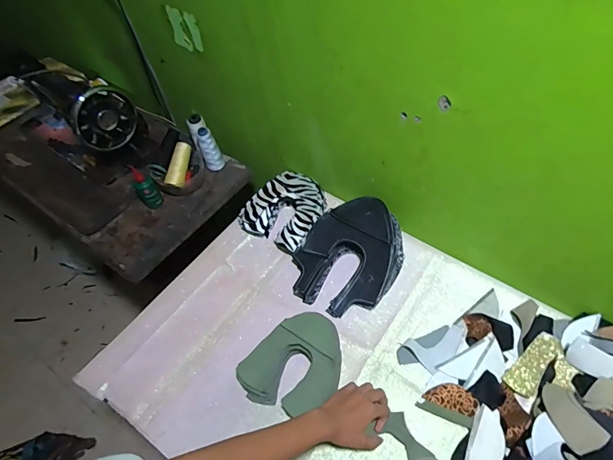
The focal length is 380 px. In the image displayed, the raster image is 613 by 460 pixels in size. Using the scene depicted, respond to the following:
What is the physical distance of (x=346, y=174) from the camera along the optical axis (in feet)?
2.817

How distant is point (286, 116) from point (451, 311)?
1.767 feet

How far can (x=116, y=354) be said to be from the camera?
0.729m

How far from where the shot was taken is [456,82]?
1.711ft

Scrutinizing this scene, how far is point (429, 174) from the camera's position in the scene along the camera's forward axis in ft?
2.200

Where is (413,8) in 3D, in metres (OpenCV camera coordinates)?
(0.138, -0.281, 0.488)

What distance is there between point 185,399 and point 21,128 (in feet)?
3.343

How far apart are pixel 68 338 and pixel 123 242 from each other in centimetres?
105.3

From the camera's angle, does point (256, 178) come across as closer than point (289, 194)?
No

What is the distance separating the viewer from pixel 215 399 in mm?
687

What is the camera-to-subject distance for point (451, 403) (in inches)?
23.86

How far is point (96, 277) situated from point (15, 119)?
0.802 m

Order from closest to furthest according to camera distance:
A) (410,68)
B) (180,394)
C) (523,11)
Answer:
(523,11) → (410,68) → (180,394)

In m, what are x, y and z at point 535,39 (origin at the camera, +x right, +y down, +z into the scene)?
(0.264, -0.219, 0.428)

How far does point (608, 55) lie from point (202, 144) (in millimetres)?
798

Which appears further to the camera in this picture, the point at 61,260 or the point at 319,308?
the point at 61,260

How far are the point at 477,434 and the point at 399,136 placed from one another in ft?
1.669

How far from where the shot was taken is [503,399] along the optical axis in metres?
0.598

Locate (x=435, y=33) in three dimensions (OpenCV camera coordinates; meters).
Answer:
(0.168, -0.253, 0.492)

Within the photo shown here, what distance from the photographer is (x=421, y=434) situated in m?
0.591

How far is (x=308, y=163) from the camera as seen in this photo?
931 millimetres

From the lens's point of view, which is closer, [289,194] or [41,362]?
[289,194]

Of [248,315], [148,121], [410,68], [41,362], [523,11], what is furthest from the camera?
[41,362]
